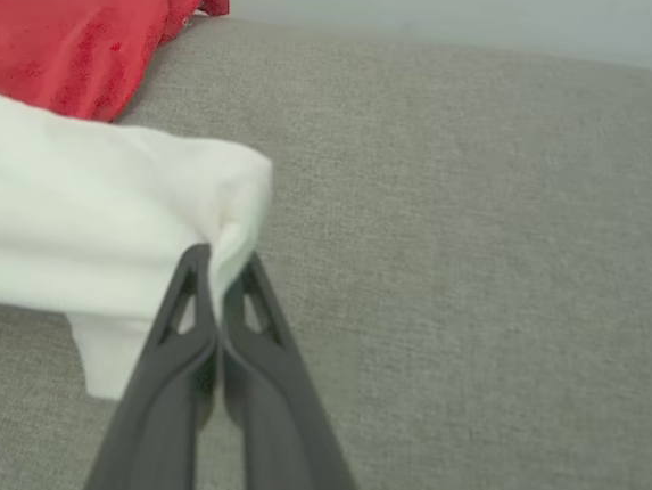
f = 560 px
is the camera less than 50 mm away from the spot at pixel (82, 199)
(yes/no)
No

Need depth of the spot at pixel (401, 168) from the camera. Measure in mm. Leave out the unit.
268

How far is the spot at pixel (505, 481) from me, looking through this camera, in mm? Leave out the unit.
194

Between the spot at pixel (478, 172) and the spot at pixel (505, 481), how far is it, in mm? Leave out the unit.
136

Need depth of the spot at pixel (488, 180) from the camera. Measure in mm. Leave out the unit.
272

